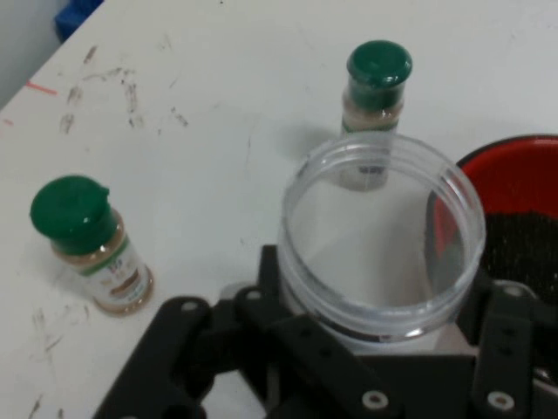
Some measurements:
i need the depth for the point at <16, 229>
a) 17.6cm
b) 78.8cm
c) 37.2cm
c
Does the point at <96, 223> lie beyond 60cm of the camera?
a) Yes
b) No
b
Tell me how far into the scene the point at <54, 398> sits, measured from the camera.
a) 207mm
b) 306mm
b
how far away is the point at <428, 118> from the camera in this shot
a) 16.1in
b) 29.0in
a
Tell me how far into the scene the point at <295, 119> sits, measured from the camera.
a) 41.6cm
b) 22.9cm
a
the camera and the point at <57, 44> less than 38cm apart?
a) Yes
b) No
b
